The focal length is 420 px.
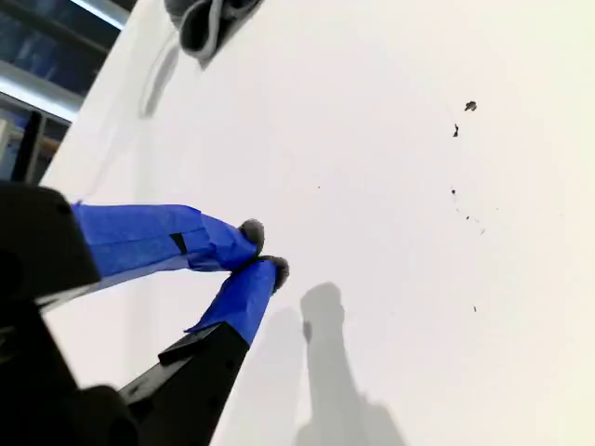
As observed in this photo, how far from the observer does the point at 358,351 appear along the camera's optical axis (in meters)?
0.139

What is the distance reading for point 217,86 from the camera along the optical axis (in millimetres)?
284

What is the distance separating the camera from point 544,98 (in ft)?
0.383

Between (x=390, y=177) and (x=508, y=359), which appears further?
(x=390, y=177)

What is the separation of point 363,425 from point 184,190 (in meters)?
0.199

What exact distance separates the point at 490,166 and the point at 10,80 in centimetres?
240.0

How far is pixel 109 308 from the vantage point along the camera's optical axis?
0.994 ft

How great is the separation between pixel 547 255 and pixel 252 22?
0.229 m

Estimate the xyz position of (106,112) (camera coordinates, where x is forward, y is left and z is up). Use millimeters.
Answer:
(506, 233, 131)

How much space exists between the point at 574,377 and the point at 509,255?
0.105ft

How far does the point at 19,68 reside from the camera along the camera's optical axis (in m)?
2.003

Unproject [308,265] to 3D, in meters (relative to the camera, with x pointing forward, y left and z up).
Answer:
(0.168, -0.003, -0.017)

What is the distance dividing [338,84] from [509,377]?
0.434 feet

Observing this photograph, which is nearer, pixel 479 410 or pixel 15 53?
pixel 479 410

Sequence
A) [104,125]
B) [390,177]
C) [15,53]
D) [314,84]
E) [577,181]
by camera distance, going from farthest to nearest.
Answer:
[15,53]
[104,125]
[314,84]
[390,177]
[577,181]

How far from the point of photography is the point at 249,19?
0.889 ft

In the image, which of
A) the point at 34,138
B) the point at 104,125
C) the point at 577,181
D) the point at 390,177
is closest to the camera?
the point at 577,181

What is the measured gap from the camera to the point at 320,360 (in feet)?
0.490

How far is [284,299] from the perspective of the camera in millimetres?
173

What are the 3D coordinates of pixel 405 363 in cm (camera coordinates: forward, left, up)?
(12.5, -3.1, -4.2)

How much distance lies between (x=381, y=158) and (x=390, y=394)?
8.0 cm

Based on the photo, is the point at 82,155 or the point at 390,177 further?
the point at 82,155

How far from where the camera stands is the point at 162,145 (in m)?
0.339
